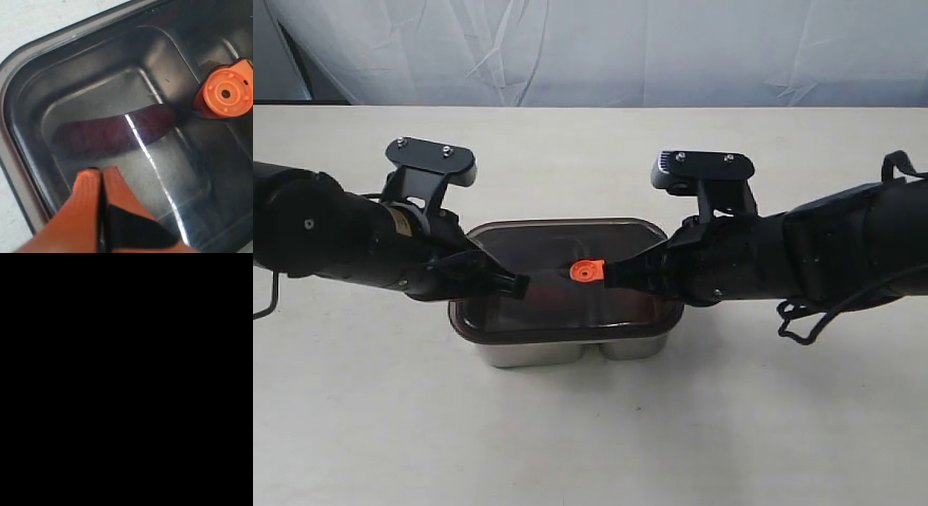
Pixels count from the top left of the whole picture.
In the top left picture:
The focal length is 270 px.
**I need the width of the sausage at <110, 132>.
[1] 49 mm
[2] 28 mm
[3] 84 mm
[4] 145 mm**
2

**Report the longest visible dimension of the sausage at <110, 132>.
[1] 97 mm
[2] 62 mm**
1

